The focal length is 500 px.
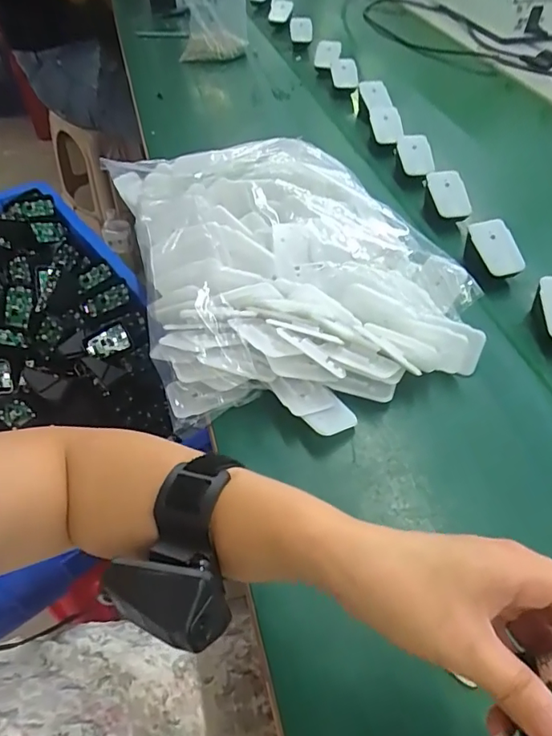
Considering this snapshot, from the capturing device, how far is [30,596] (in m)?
0.54

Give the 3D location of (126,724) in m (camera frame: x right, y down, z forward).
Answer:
(-0.102, 0.244, 0.343)

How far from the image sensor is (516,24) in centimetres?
88.3

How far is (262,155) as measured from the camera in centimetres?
51.7

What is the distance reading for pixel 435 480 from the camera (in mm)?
391

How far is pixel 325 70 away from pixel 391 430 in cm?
66.3

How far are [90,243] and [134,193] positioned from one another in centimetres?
23.8

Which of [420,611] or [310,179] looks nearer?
[420,611]

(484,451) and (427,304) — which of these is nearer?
(484,451)

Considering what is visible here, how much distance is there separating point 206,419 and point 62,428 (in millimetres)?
140

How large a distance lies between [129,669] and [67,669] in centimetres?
4.7

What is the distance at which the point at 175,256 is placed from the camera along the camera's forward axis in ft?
1.52

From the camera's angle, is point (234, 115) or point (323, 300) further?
point (234, 115)

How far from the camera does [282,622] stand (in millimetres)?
342

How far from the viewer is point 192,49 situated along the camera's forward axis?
82.3cm

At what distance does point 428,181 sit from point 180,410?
404 mm

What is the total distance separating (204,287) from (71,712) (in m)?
0.33

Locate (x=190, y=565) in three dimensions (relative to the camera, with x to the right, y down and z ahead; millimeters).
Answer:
(-43, 99, 250)

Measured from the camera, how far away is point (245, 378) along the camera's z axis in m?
0.43

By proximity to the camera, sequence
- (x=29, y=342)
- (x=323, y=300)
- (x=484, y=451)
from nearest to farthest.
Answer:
(x=484, y=451), (x=323, y=300), (x=29, y=342)

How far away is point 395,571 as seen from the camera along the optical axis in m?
0.21

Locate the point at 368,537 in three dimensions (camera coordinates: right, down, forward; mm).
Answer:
(41, 75, 221)

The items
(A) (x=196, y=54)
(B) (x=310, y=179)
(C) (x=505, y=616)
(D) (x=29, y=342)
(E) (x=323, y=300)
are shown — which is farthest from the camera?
(A) (x=196, y=54)
